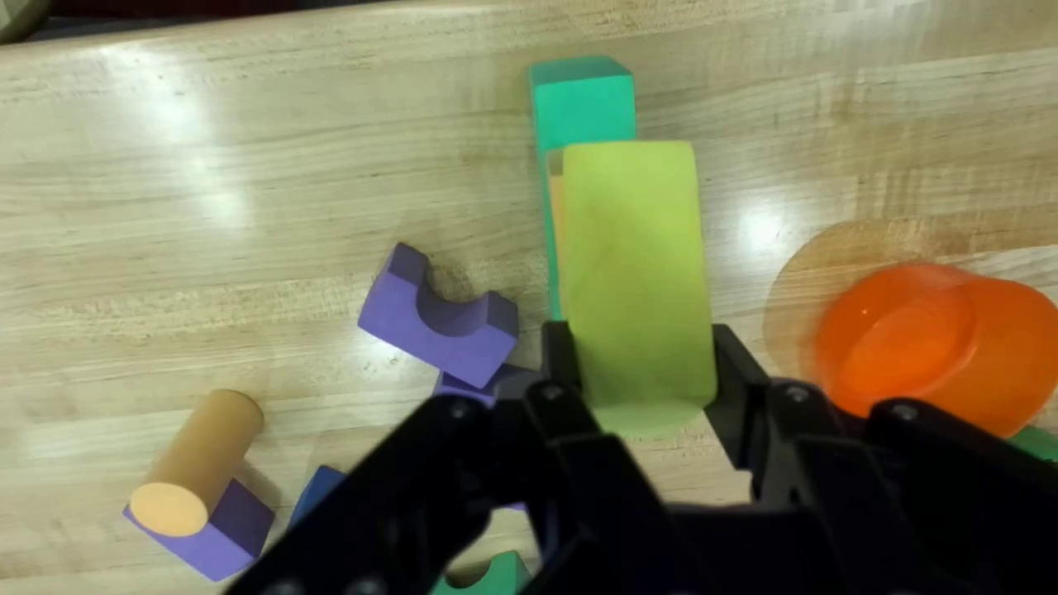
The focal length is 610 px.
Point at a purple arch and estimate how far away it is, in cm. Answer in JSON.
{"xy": [442, 317], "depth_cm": 32.5}
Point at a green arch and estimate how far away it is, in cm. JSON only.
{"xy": [584, 108], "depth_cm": 22.2}
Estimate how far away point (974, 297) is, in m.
0.33
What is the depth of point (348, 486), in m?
0.10
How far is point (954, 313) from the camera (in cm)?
34.8
